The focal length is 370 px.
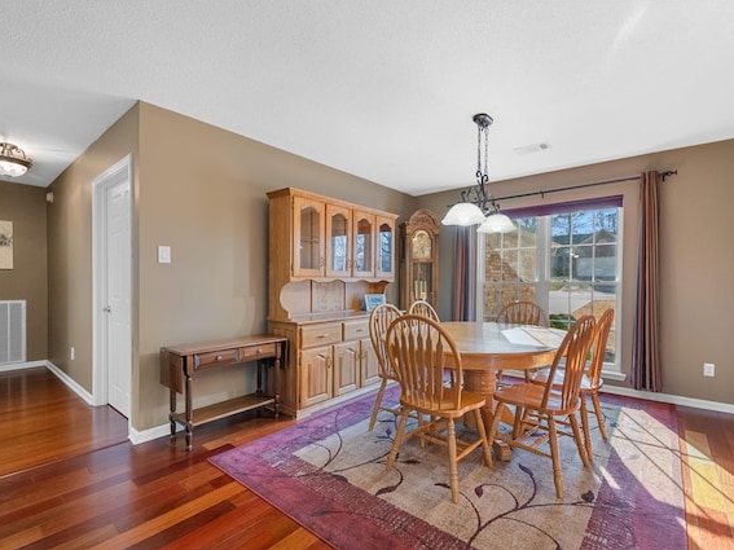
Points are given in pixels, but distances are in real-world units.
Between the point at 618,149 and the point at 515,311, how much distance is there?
189 centimetres

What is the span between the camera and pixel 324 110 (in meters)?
2.74

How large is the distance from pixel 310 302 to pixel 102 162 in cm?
215

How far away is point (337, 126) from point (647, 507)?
3.12 meters

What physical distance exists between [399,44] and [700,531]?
276cm

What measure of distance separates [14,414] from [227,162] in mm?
2804

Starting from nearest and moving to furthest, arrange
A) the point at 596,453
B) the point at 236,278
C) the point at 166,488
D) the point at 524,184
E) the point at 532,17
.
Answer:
the point at 532,17 → the point at 166,488 → the point at 596,453 → the point at 236,278 → the point at 524,184

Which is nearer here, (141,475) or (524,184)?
(141,475)

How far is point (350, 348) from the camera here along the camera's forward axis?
359cm

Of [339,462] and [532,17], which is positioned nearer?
[532,17]

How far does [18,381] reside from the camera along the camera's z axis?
4.20 meters

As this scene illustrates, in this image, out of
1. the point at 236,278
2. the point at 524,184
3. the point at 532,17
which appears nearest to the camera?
the point at 532,17

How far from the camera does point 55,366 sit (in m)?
4.61

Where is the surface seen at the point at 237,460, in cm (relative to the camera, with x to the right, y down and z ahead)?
(-83, 118, 239)

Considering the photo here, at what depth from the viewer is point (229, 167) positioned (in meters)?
3.15

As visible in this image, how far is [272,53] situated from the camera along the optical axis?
6.68ft

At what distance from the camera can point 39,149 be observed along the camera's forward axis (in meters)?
3.51

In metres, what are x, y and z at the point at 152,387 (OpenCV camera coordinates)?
(-1.54, 0.81, 2.69)

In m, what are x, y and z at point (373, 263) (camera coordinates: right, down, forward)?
(0.07, -0.13, 4.08)

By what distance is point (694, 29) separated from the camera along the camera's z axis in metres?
1.81

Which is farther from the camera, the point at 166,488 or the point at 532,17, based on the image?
the point at 166,488

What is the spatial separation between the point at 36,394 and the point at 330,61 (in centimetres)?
425

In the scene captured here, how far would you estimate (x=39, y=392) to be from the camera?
3.79 meters
